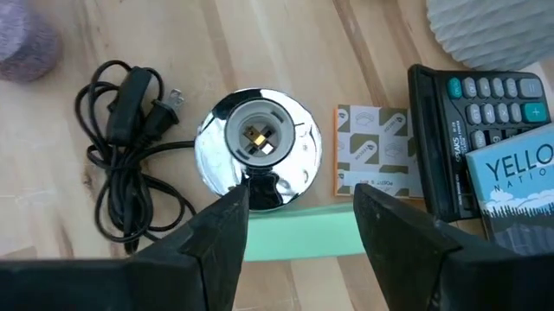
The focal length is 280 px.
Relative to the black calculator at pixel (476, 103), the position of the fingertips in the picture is lower.
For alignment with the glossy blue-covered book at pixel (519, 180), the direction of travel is right.
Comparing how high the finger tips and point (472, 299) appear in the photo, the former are higher.
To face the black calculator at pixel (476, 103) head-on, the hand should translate 6 inches to the right and 1 inch up.
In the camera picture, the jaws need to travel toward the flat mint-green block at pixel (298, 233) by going down.
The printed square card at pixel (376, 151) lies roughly 6 inches from the fingertips.
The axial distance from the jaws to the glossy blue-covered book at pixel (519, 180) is 4 inches.
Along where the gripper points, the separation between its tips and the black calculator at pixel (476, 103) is 5 inches.
